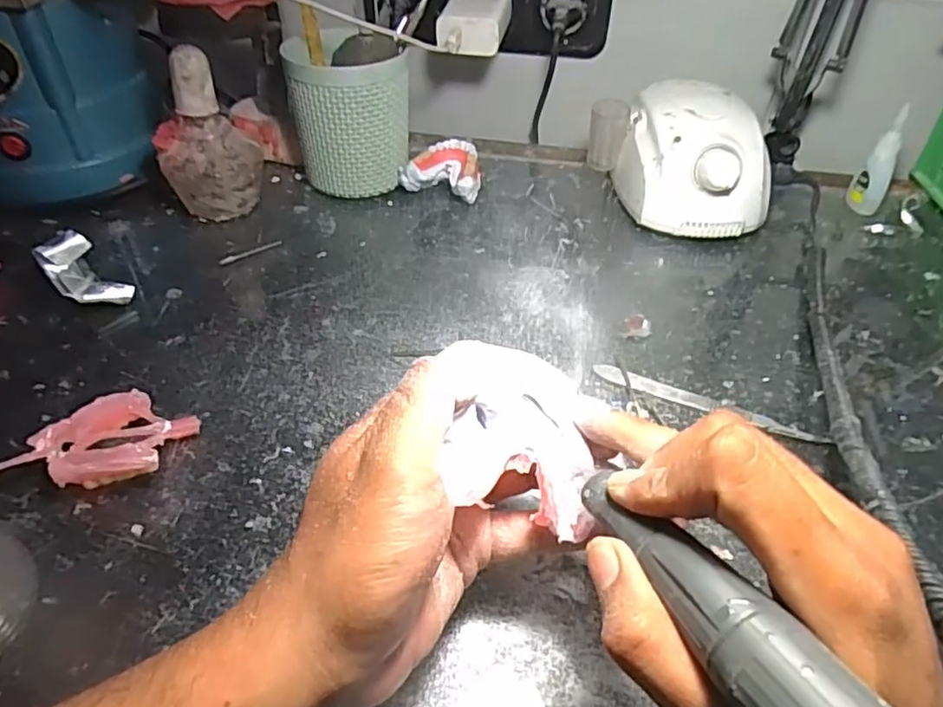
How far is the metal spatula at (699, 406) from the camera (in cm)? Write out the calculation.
Edge pixels: (592, 367), (829, 444)
Physical size ≈ 14.4 cm
Size in the image = √((829 - 592)² + (444 - 367)²) = 249 px
Focal length ≈ 640 px
Distance = focal length · physical size / size in the image = 640 · 14.4 / 249 = 37.0 cm
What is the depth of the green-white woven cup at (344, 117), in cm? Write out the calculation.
Edge pixels: (286, 39), (391, 190)
Physical size ≈ 15.1 cm
Size in the image = √((391 - 286)² + (190 - 39)²) = 184 px
Distance = focal length · physical size / size in the image = 640 · 15.1 / 184 = 52.5 cm
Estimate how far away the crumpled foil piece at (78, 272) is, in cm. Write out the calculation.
Edge pixels: (57, 233), (127, 304)
Physical size ≈ 6.8 cm
Size in the image = √((127 - 57)² + (304 - 233)²) = 100 px
Distance = focal length · physical size / size in the image = 640 · 6.8 / 100 = 43.5 cm
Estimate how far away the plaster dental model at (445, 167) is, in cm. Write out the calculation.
Edge pixels: (399, 174), (481, 175)
Physical size ≈ 7.1 cm
Size in the image = √((481 - 399)² + (175 - 174)²) = 82 px
Distance = focal length · physical size / size in the image = 640 · 7.1 / 82 = 55.4 cm
